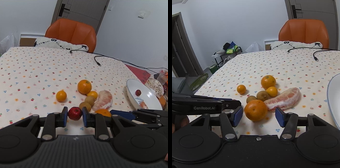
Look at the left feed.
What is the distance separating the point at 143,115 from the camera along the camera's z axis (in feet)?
0.536

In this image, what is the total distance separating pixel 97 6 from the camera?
132.3 cm

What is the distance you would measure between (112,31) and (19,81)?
155.7 centimetres

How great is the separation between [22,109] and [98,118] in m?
0.155

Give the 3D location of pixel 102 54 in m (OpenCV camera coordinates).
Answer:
(0.325, -0.513, 1.589)

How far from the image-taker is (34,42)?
1.290 m

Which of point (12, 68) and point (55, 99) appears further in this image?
point (12, 68)

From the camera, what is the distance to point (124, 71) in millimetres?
533

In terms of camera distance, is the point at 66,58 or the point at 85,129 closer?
the point at 85,129

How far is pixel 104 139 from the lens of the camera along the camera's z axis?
0.191 feet

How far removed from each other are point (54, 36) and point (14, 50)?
1.769ft

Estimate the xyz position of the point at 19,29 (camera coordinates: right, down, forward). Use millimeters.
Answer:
(-1018, -911, 1111)

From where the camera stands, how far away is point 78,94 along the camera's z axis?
25.7cm

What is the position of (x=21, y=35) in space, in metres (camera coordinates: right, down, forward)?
(-1.006, -0.825, 1.195)

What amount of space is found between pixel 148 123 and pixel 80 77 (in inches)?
9.67

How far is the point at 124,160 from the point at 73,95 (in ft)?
0.709

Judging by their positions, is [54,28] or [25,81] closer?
[25,81]

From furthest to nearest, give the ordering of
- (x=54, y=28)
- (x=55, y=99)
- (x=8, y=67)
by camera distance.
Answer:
1. (x=54, y=28)
2. (x=8, y=67)
3. (x=55, y=99)

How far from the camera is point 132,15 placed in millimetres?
951

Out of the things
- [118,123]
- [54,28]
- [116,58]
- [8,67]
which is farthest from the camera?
[116,58]

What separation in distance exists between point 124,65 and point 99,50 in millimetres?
1146

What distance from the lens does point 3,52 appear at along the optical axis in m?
1.002

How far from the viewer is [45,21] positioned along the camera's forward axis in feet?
4.037
